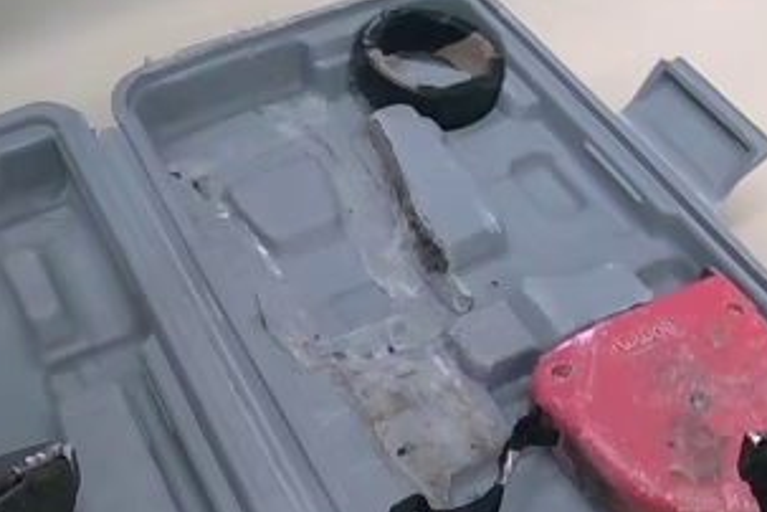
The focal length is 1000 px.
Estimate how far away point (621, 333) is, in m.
0.23
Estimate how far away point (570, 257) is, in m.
0.26
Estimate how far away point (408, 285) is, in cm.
25.6
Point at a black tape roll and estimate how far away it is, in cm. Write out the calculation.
Position in the image: (406, 31)
Edges: (355, 43), (500, 88)
Span in the image = sqrt((500 - 355)^2 + (88 - 43)^2) = 152 px
Actual span ≈ 4.4 cm
Distance = focal length * actual span / span in the image = 1000 * 4.4 / 152 = 28.9 cm
